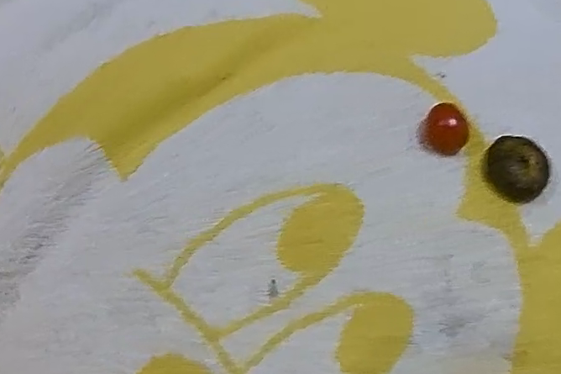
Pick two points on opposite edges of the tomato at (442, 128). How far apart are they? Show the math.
Actual span ~ 2.9 cm
Edge pixels: (425, 115), (464, 146)
Span in pixels = sqrt((464 - 425)**2 + (146 - 115)**2) = 50 px
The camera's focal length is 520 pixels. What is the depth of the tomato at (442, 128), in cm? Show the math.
Distance = focal length * actual span / span in pixels = 520 * 2.9 / 50 = 30.2 cm
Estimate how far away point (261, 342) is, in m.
0.241
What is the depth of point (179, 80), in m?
0.294
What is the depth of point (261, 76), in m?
0.305
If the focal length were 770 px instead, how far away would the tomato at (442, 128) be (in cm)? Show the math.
Distance = focal length * actual span / span in pixels = 770 * 2.9 / 50 = 44.7 cm
